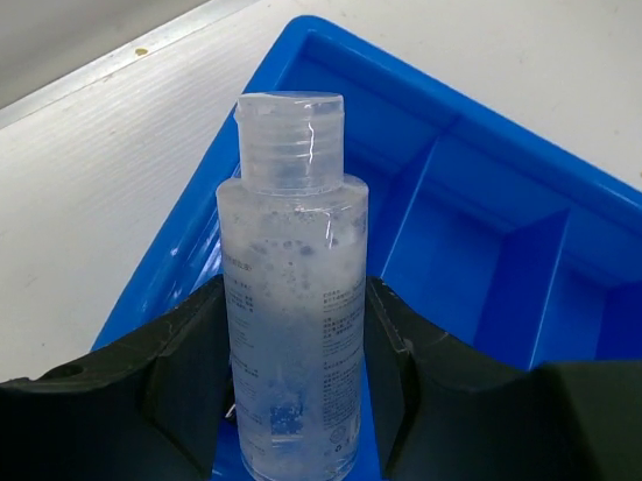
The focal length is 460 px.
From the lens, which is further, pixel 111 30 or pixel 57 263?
pixel 111 30

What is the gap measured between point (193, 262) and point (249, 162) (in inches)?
2.85

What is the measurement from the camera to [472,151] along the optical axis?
227 millimetres

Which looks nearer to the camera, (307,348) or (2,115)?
(307,348)

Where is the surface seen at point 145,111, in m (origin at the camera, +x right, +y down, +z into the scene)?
(-0.102, -0.075, 0.261)

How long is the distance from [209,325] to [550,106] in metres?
0.322

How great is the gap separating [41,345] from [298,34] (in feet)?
0.625

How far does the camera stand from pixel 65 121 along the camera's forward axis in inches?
9.78

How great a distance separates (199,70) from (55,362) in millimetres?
182

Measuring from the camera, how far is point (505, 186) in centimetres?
24.2

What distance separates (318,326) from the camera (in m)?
0.117

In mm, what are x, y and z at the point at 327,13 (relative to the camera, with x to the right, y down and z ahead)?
(5, -156, 311)

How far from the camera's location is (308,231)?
4.36 inches

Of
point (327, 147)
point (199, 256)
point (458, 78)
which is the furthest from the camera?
point (458, 78)

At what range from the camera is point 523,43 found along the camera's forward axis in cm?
34.6

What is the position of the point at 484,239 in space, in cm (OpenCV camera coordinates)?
(10.1, -0.1, 28.4)

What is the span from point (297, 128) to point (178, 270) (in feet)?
0.277

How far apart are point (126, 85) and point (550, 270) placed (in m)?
0.254

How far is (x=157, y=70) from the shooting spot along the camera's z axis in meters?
0.270

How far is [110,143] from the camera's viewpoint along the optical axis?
25.1 cm

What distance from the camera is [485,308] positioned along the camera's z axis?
27.0cm

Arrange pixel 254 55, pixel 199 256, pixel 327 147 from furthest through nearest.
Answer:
pixel 254 55, pixel 199 256, pixel 327 147

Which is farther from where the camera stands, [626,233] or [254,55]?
[254,55]
